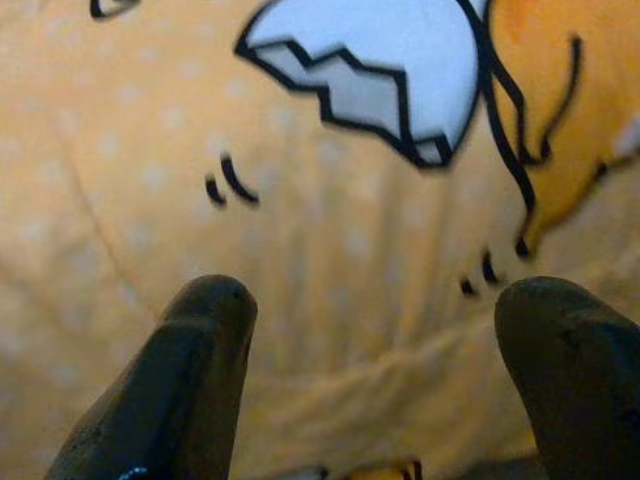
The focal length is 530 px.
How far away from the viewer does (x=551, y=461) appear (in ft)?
0.285

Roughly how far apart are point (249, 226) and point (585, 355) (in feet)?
0.605

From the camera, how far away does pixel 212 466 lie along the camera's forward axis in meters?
0.073

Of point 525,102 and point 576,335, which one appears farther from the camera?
point 525,102

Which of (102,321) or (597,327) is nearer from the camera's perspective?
(597,327)

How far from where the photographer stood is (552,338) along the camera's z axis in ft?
0.267

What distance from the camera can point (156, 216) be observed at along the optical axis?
0.779 ft

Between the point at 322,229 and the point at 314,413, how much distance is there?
108 mm

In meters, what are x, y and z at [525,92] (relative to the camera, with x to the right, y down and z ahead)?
(0.094, -0.068, 0.244)

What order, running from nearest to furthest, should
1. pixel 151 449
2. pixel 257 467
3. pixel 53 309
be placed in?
1. pixel 151 449
2. pixel 53 309
3. pixel 257 467

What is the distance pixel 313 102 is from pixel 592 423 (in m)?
0.199

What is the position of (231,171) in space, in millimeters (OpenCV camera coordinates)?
(-40, -30, 239)

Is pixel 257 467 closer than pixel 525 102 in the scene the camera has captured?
No

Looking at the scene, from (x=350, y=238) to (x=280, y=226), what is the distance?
1.31 inches

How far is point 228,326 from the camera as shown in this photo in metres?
0.085

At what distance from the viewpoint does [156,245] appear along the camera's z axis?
0.784 ft

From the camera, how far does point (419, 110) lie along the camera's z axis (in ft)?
0.804

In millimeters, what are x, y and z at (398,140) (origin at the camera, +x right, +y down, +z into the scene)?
(36, -46, 247)

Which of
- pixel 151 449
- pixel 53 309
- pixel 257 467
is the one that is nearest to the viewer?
pixel 151 449

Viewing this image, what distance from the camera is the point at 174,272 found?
9.50 inches

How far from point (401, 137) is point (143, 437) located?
20.7 cm

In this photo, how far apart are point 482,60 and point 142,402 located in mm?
228

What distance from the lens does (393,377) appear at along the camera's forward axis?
286mm
